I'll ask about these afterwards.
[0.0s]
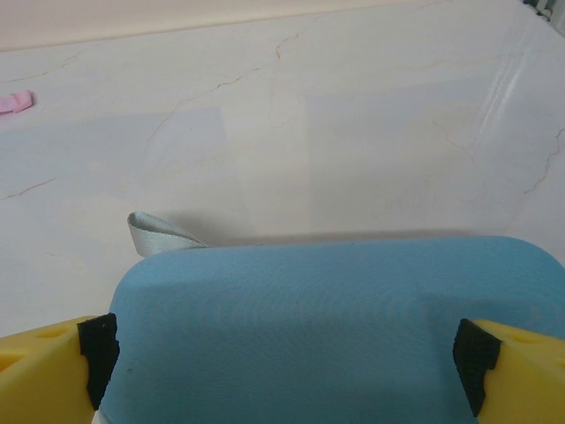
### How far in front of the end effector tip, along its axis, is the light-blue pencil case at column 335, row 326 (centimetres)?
1.9

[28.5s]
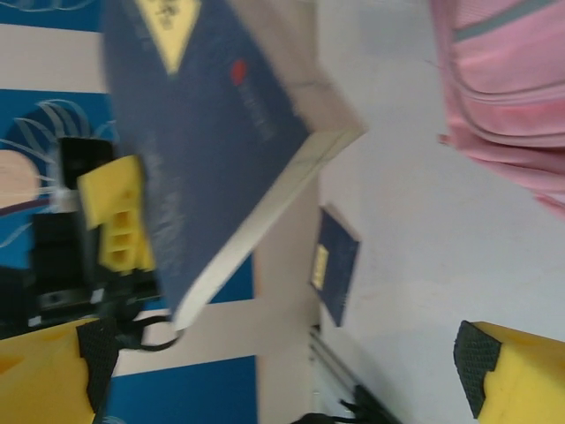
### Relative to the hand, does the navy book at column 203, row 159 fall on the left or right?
left

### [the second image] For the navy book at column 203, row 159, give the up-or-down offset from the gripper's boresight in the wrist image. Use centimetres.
up by 3.5

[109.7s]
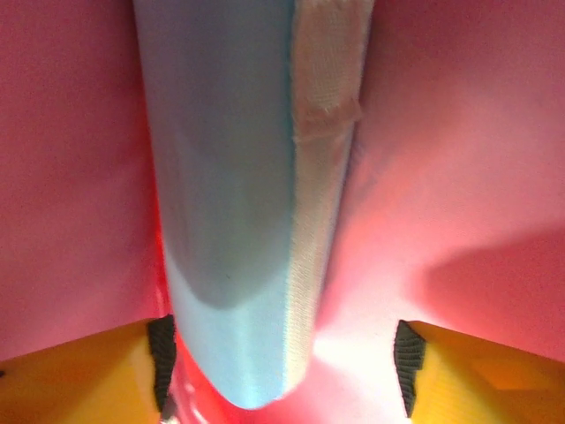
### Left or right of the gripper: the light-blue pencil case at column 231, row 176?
left

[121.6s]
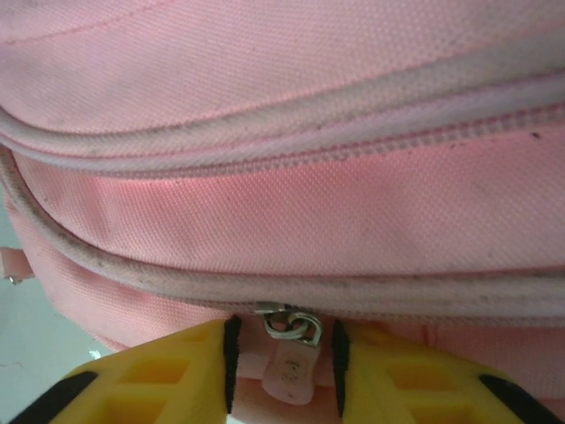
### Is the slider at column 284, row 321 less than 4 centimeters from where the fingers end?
yes

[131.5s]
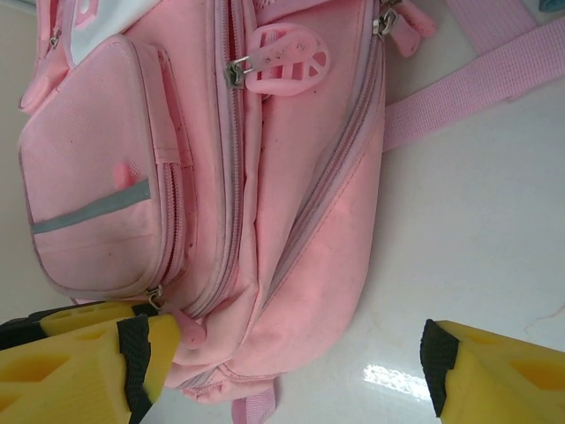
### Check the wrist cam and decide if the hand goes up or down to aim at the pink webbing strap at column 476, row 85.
up

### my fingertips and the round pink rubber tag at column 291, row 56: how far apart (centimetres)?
12.7

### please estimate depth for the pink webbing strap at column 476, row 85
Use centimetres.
18.2

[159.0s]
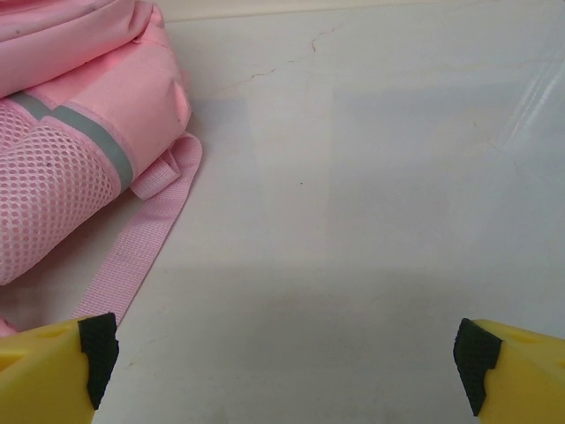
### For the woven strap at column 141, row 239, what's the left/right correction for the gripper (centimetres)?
left by 8.0

